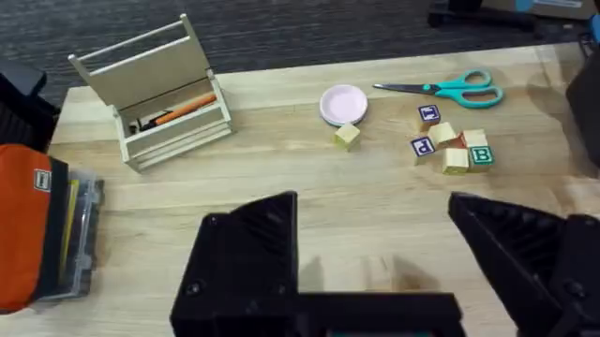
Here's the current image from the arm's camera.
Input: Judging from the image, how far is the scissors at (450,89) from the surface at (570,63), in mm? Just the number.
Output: 218
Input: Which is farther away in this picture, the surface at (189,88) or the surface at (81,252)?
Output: surface at (189,88)
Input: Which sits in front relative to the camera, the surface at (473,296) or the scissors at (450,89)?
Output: surface at (473,296)
